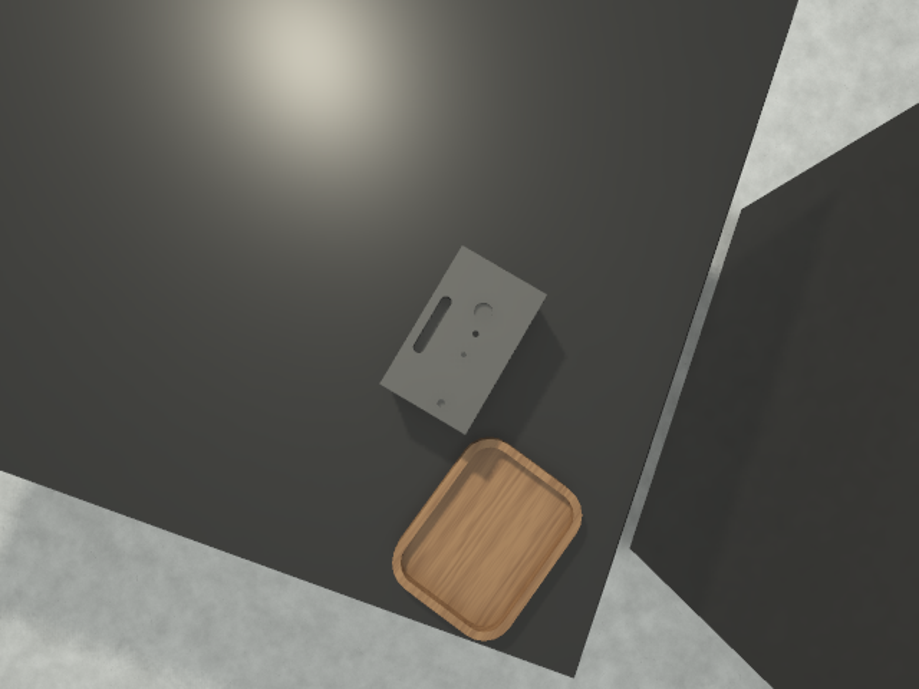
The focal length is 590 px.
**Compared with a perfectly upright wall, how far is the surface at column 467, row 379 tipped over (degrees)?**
90 deg

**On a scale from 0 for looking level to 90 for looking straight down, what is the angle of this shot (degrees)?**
87 deg

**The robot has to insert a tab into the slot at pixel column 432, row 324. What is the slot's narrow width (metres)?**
0.01 meters

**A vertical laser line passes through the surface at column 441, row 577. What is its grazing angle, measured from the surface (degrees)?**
90 deg

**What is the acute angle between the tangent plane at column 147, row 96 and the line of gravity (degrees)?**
90 deg

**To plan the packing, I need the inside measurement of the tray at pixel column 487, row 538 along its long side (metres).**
0.14 meters

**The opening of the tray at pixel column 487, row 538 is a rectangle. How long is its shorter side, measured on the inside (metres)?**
0.11 meters

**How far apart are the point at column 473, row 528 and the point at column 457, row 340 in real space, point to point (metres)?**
0.18 meters

